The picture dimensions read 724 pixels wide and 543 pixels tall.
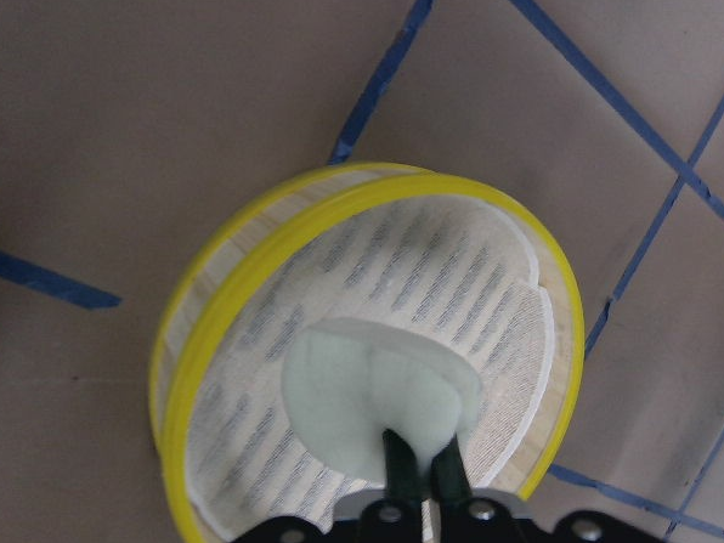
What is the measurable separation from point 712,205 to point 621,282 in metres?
0.104

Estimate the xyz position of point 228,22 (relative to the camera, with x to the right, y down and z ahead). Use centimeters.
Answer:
(-5.7, -10.7, 24.3)

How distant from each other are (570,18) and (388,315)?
20.5cm

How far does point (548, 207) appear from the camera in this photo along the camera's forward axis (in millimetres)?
351

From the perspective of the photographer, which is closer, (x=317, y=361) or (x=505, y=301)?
(x=317, y=361)

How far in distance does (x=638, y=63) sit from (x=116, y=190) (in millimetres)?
317

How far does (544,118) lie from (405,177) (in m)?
0.146

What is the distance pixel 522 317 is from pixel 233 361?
0.470ft

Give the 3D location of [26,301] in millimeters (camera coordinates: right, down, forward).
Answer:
(-140, 13, 238)

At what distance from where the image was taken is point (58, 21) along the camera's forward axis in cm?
21.7

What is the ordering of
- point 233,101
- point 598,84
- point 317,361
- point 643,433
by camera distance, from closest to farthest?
1. point 317,361
2. point 233,101
3. point 598,84
4. point 643,433

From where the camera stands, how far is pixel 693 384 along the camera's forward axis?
475 millimetres

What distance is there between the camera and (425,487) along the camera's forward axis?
14.0 centimetres

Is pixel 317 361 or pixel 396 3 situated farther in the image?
pixel 396 3

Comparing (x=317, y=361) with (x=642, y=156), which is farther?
(x=642, y=156)

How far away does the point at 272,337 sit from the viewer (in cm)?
25.4

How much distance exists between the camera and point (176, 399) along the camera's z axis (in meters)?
0.206

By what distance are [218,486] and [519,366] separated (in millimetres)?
158

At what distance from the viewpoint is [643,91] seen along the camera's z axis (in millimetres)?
361

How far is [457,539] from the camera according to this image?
10.8 cm

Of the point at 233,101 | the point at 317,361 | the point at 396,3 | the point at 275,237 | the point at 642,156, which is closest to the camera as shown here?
the point at 317,361

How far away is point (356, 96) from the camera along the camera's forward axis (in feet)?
0.909

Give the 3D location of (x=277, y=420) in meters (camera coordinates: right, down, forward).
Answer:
(-0.039, 0.070, 0.265)
